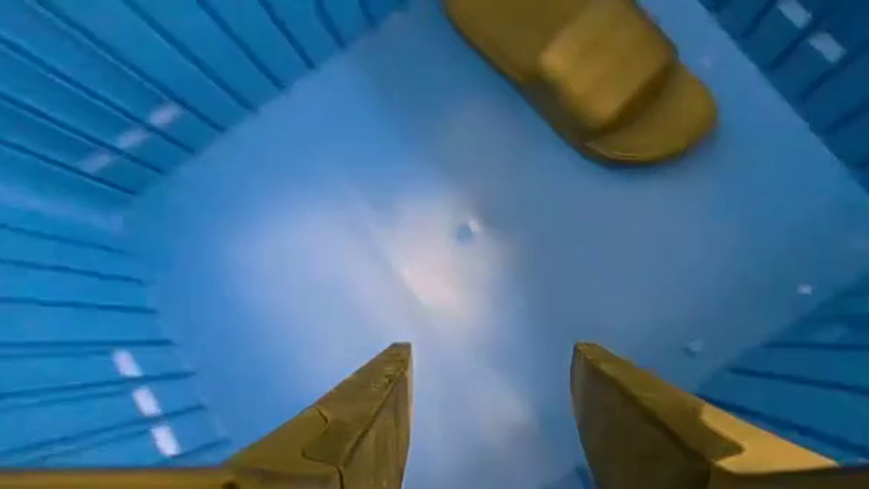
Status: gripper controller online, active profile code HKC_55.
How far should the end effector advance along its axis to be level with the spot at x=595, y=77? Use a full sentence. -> Along the tool axis, the spot at x=595, y=77 sits beyond the tool tip by 26 cm.
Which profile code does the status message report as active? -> The active profile code is HKC_55.
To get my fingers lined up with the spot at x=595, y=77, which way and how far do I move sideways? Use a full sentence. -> The horizontal offset in the image from the tool tip to the spot at x=595, y=77 is 9 cm right.
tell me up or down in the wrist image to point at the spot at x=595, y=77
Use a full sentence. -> For the jaws to point directly at the spot at x=595, y=77, the camera frame direction is up.
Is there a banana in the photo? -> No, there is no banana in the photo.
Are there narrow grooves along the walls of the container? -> Yes, there are
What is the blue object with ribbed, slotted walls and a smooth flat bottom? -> A plastic bin or basket
